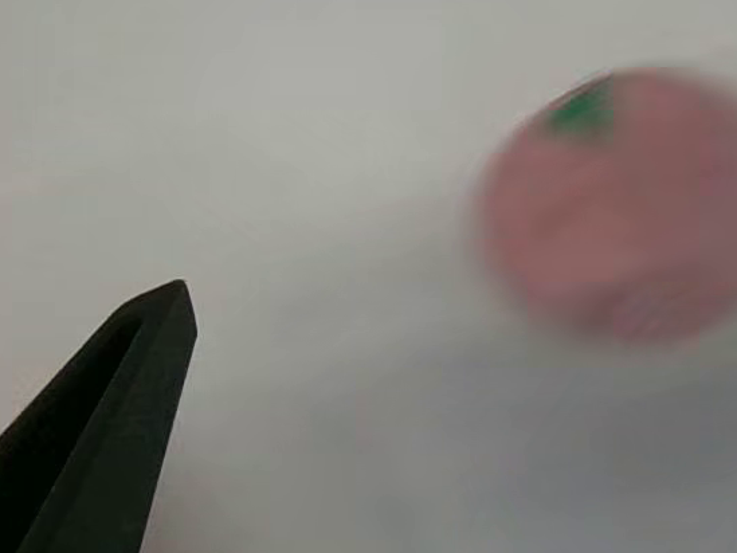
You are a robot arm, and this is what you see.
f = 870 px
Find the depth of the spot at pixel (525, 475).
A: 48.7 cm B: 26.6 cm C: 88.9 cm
B
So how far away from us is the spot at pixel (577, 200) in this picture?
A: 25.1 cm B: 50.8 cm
A
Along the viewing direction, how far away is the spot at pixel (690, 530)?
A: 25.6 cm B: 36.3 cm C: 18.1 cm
A
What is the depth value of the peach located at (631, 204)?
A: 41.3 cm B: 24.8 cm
B
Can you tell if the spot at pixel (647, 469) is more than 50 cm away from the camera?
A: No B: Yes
A
